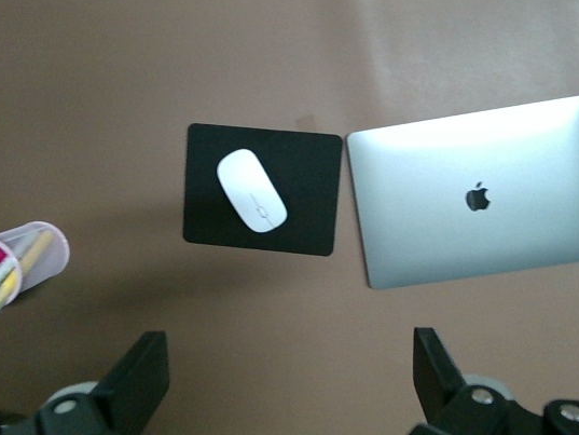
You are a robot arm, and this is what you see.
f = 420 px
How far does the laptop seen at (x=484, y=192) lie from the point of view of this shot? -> The depth of the laptop seen at (x=484, y=192) is 53.0cm.
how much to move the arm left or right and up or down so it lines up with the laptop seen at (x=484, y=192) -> Along its own axes, the gripper should go toward the laptop seen at (x=484, y=192) by 22.0cm to the right and 1.5cm up.
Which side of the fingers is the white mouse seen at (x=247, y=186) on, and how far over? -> The arm's lateral step to align the jaws with the white mouse seen at (x=247, y=186) is 8.1cm to the left.
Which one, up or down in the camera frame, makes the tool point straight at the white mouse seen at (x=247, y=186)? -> In my own camera frame, to point at the white mouse seen at (x=247, y=186) I have to go up.
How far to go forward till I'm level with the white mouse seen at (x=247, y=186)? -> To be level with the white mouse seen at (x=247, y=186), the gripper must still advance 36.9cm.
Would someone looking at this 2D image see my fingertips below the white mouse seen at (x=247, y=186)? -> Yes.
